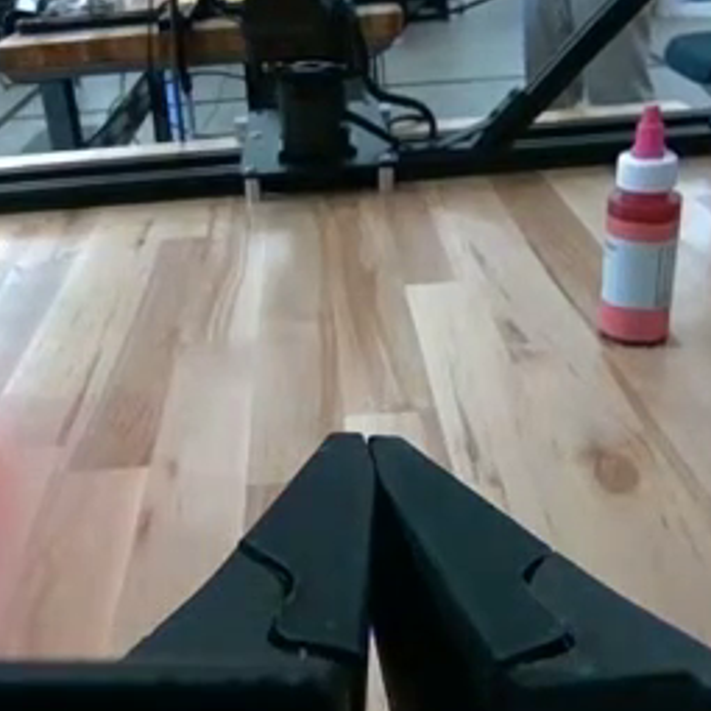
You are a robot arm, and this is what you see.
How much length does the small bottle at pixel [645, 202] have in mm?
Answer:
118
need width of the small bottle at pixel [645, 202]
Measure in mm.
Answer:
32
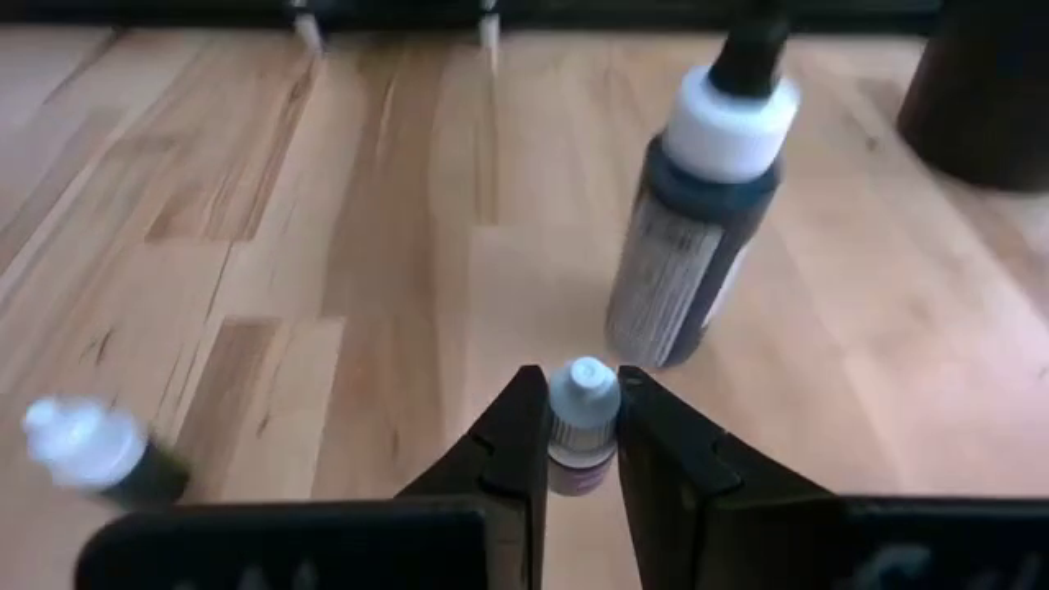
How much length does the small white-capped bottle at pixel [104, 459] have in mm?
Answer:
45
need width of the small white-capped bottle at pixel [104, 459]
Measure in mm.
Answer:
20
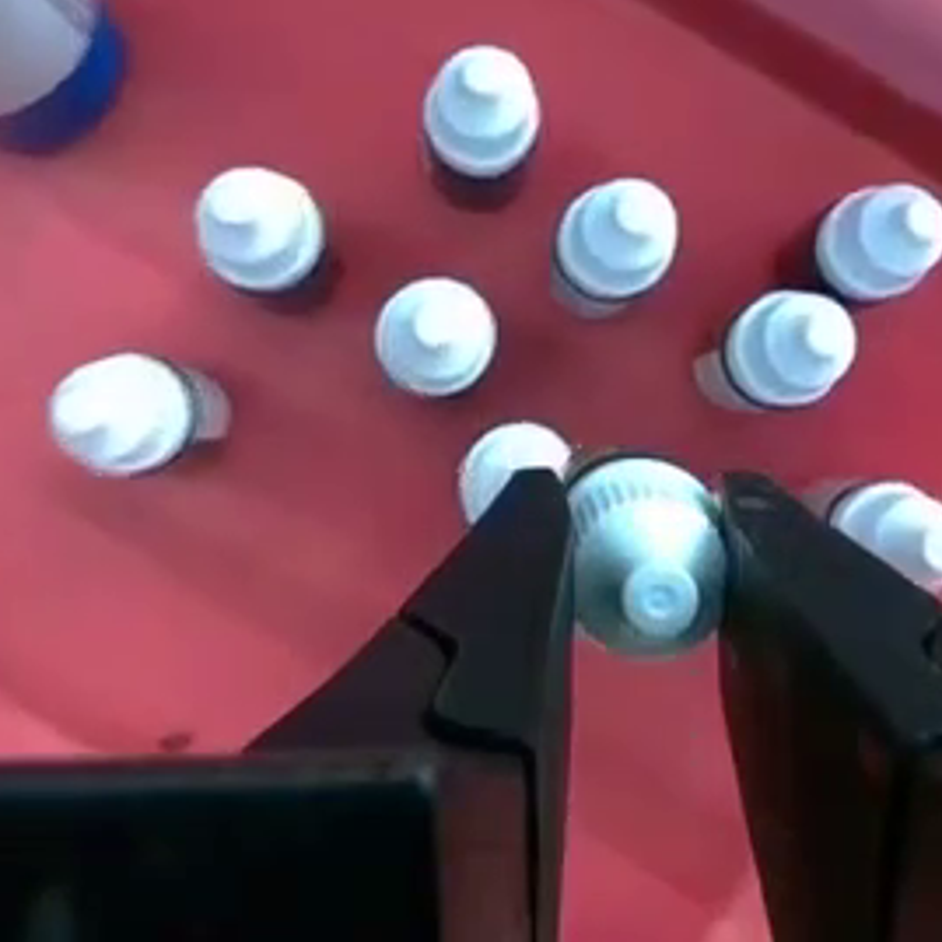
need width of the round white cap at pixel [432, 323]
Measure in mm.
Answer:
18
